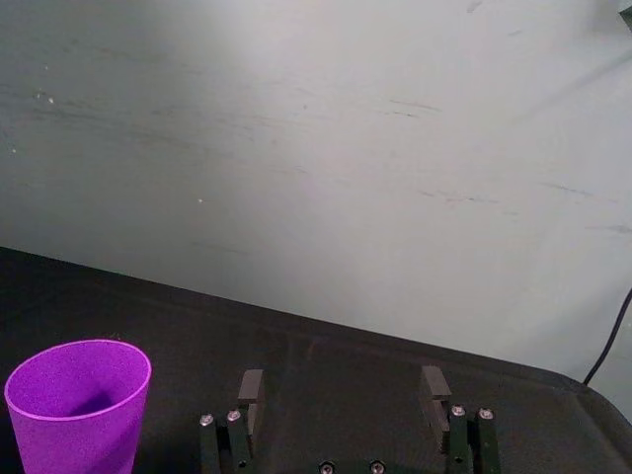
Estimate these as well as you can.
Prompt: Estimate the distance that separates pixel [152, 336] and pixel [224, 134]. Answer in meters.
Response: 0.449

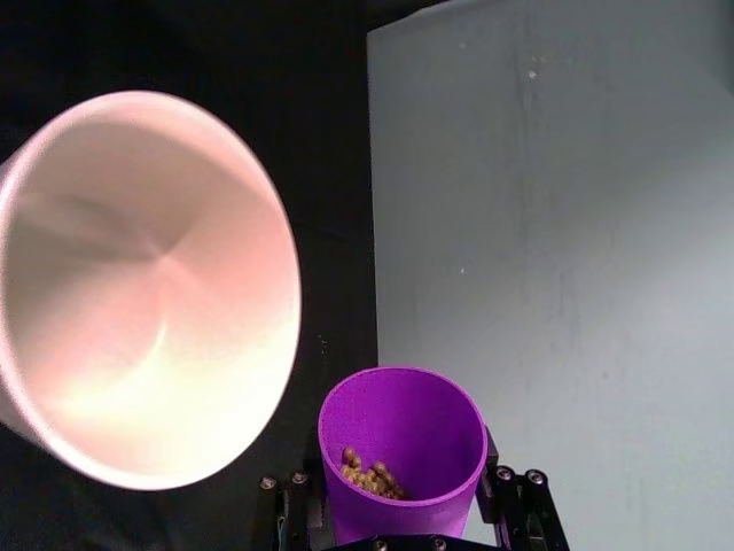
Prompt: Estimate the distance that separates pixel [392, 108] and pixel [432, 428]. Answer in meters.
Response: 0.790

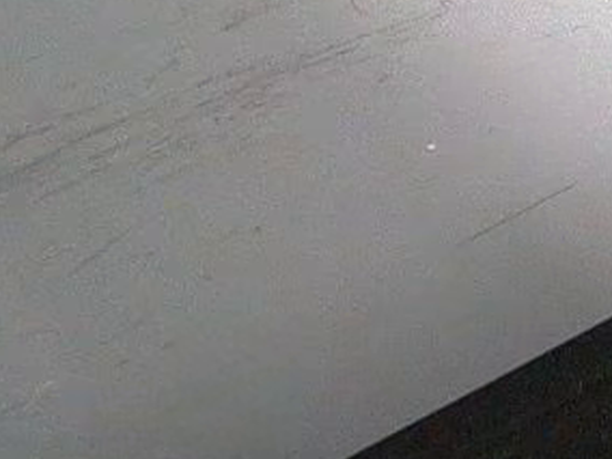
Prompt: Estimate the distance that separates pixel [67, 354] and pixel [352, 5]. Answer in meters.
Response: 0.349

